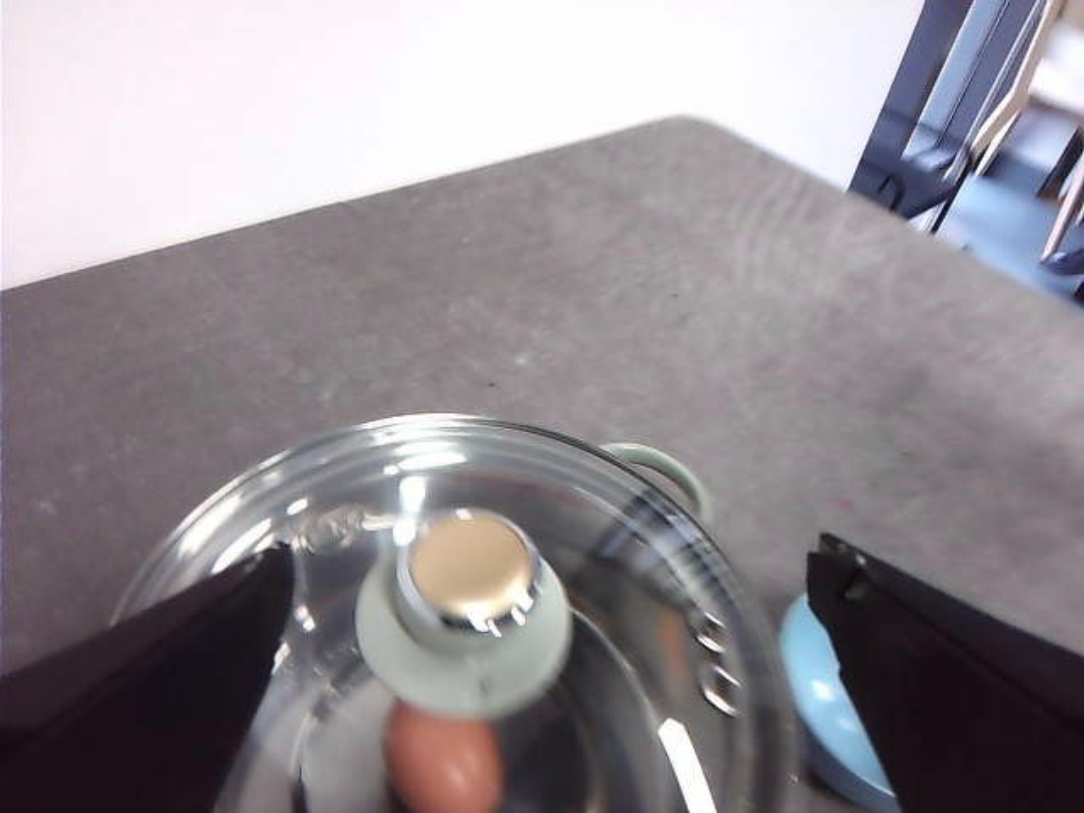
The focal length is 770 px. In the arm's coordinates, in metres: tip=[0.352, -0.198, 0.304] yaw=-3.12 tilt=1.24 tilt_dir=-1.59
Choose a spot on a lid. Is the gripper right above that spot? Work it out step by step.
Lid: pixel (517, 622)
Spot straight below the gripper: below the image
Offset right in the image ≈ 0.001 m
Offset up in the image ≈ 0.066 m
Image right, in the arm's axes = (cos(yaw), sin(yaw)) = (cos(-3.12), sin(-3.12)) = (-1.000, -0.022)
Image up, in the arm's axes = (-sin(yaw), cos(yaw)) = (0.022, -1.000)
Move = offset right × image right + offset up × image up = 0.001 × (-1.000, -0.022) + 0.066 × (0.022, -1.000) = (0.000, -0.066) m
Goal = tip + move = (0.352, -0.198) + (0.000, -0.066) = (0.352, -0.264) m
Distance to move = √(0.000² + (-0.066)²) = 0.066 m
Lined up (within 0.02 m)? 0.066 ≥ 0.02, so no
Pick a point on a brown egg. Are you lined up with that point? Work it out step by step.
Brown egg: pixel (442, 761)
Spot straight below the gripper: below the image
Offset right in the image ≈ -0.021 m
Offset up in the image ≈ 0.063 m
Image right, in the arm's axes = (cos(yaw), sin(yaw)) = (cos(-3.12), sin(-3.12)) = (-1.000, -0.022)
Image up, in the arm's axes = (-sin(yaw), cos(yaw)) = (0.022, -1.000)
Move = offset right × image right + offset up × image up = -0.021 × (-1.000, -0.022) + 0.063 × (0.022, -1.000) = (0.022, -0.063) m
Goal = tip + move = (0.352, -0.198) + (0.022, -0.063) = (0.374, -0.261) m
Distance to move = √(0.022² + (-0.063)²) = 0.067 m
Lined up (within 0.02 m)? 0.067 ≥ 0.02, so no
